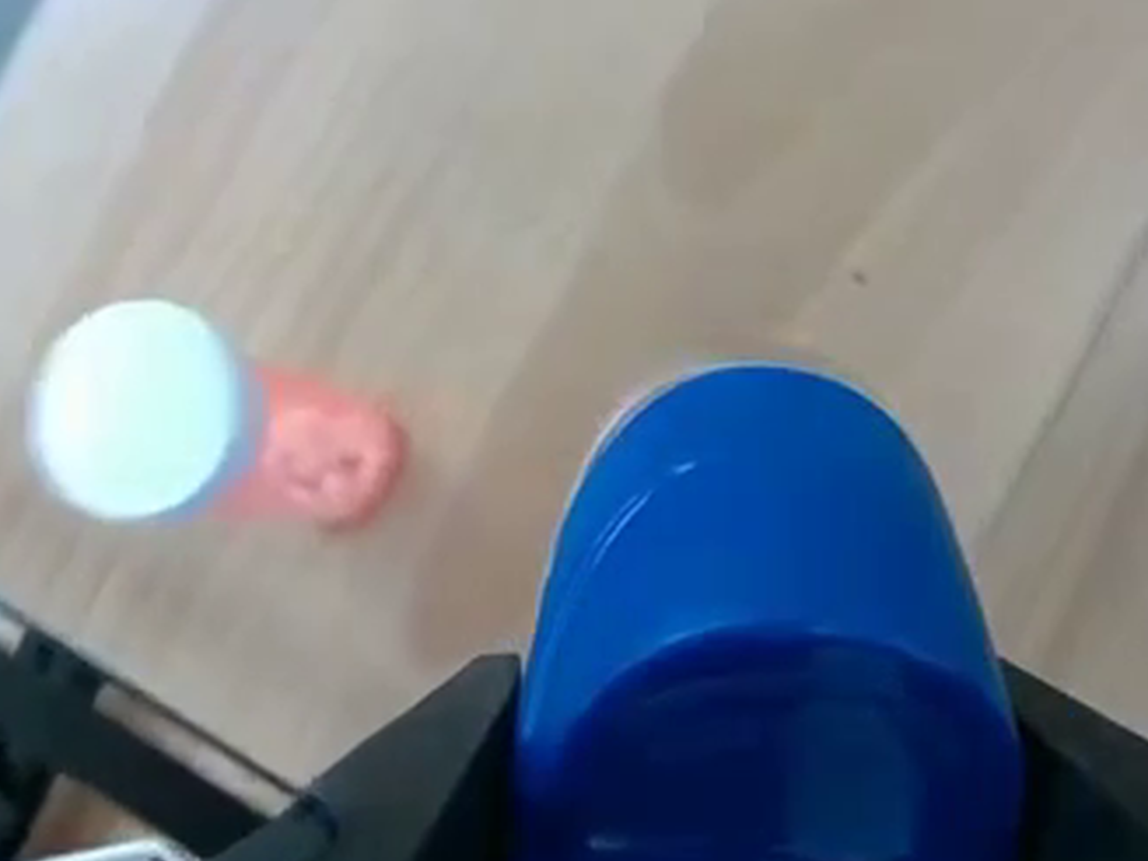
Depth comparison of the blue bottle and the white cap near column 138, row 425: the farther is the white cap.
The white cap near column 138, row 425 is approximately 3 centimetres in width.
